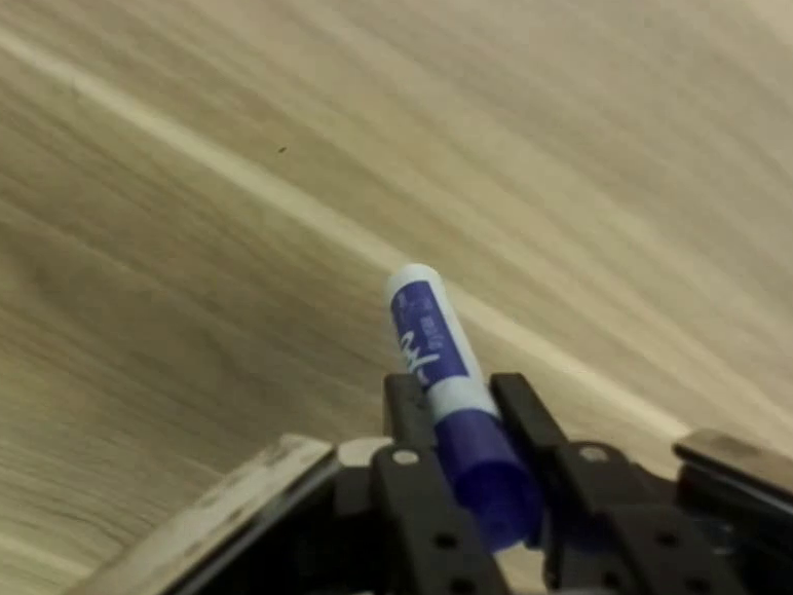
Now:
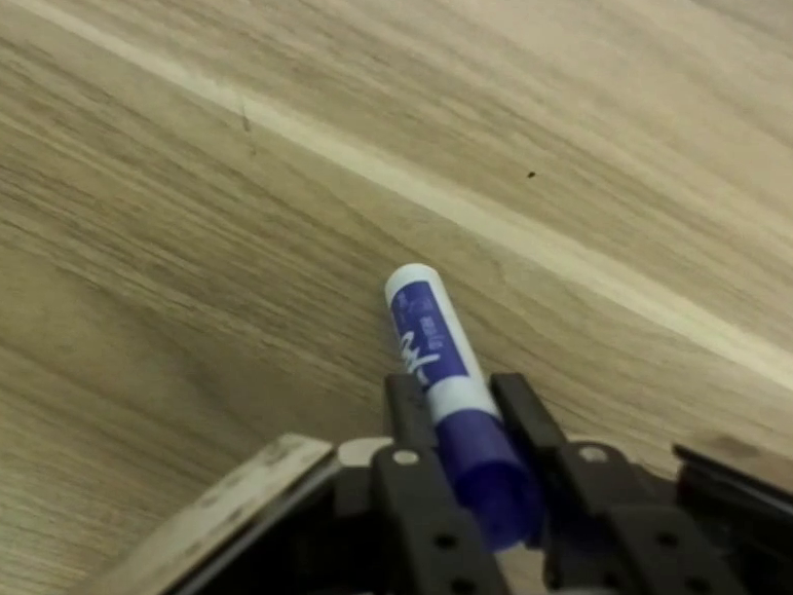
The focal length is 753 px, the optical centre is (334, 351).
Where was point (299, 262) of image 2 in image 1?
[114, 197]
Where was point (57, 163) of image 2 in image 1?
out of view
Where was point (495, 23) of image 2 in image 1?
[254, 41]
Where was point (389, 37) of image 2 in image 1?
[180, 41]
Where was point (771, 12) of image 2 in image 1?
[434, 58]
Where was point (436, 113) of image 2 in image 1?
[213, 100]
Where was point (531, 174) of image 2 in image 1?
[283, 149]
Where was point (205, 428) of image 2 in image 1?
[44, 316]
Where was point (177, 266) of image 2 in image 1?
[22, 192]
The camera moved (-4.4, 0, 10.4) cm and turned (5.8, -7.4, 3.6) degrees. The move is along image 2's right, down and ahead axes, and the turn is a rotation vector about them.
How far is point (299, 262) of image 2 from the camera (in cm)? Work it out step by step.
Same point in image 1: (114, 197)
Lens distortion: small
Without the rotation = (114, 197) rotated by (-5.8, 7.4, -3.6) degrees = (212, 289)
Disparity in x = 212 - 299 = -87 px
Pixels from centre = 212 - 334 = -122 px
Depth = (focal length × move right - pixels from centre × move ahead) / disparity = (753 × (-4.4) - (-122) × 10.4) / (-87) = (-3313.2 - (-1268.8)) / (-87) = -2044.4 / (-87) = 23.5 cm
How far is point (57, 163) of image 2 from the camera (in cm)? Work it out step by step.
Same point in image 1: out of view, so can't triangulate
Depth by eye ≈ 24.7 cm
